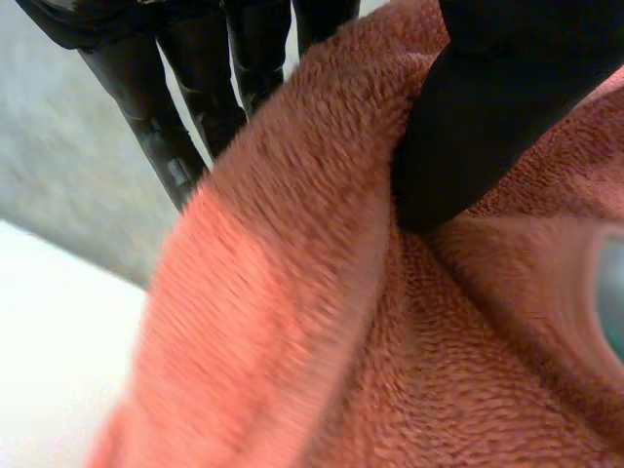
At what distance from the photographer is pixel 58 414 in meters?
0.28

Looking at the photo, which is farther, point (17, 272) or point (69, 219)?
point (69, 219)

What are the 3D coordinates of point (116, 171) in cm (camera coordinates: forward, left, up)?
(48.0, 24.8, 8.4)

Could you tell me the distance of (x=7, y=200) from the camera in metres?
0.46

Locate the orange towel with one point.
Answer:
(322, 323)

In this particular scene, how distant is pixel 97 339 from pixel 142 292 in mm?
140

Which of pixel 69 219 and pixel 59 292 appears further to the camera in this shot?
pixel 69 219

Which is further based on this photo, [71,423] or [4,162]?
[4,162]

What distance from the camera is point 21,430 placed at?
25.6 cm

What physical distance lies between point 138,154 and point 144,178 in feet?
0.10

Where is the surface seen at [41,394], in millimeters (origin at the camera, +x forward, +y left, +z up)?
(286, 205, -119)

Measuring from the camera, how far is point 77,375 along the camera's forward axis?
0.32 metres

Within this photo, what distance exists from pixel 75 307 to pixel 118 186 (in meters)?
0.16

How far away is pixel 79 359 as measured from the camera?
13.25 inches

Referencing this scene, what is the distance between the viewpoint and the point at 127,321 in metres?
0.43

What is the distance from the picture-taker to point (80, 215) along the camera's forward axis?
481 millimetres

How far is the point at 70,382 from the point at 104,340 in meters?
0.07

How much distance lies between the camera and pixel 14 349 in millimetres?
307
